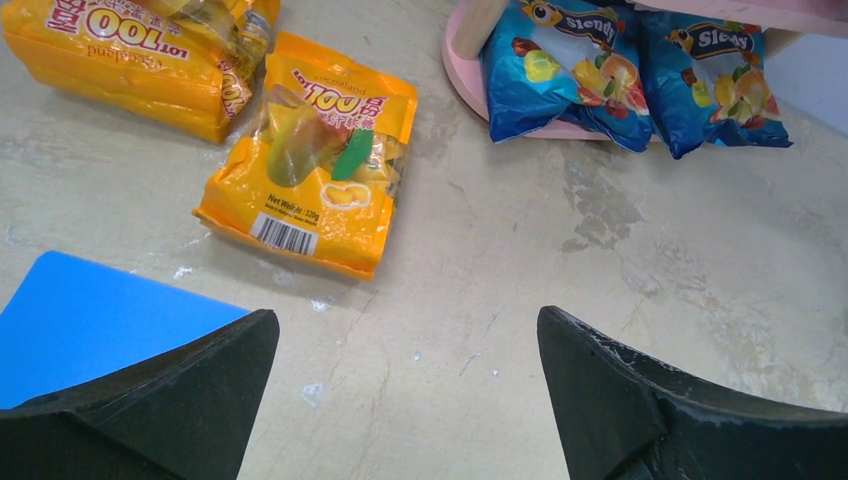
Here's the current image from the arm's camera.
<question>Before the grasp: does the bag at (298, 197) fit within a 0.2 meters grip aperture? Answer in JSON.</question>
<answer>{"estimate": true}</answer>
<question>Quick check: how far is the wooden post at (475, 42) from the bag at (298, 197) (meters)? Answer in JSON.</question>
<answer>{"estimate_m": 0.232}</answer>
